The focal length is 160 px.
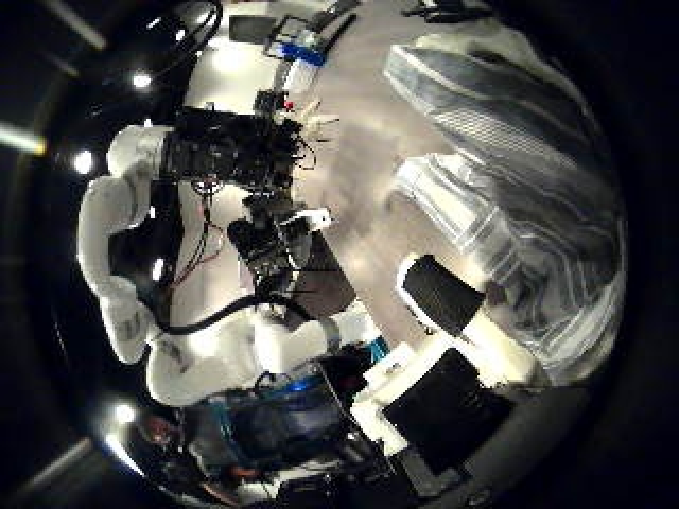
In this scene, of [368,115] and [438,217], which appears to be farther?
[368,115]

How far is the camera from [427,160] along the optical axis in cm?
17.1

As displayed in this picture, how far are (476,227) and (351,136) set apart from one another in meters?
0.376

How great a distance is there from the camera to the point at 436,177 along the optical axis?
0.170m

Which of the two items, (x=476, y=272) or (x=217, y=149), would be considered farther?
(x=476, y=272)

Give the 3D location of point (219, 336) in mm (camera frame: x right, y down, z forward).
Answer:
(-276, 208, 305)

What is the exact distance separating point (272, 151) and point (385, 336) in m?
0.380

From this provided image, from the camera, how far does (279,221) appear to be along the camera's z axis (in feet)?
0.666

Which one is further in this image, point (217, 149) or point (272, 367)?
point (272, 367)

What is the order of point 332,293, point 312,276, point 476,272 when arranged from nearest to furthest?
point 476,272, point 332,293, point 312,276

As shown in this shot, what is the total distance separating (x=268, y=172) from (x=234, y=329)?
37.1cm

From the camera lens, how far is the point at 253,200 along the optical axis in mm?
204

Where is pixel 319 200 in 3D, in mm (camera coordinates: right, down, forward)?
(-48, -164, 514)

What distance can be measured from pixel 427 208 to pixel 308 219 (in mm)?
163

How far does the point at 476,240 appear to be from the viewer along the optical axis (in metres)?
0.148

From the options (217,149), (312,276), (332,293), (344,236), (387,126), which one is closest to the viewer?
(217,149)

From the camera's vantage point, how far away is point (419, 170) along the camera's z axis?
18.1 centimetres

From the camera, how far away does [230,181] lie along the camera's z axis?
0.469ft

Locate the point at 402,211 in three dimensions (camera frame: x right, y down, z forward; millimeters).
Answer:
(124, -71, 274)

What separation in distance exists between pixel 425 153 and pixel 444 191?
0.110 m

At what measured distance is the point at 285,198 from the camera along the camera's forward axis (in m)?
0.220

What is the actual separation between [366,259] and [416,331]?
0.182m

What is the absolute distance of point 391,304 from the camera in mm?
301
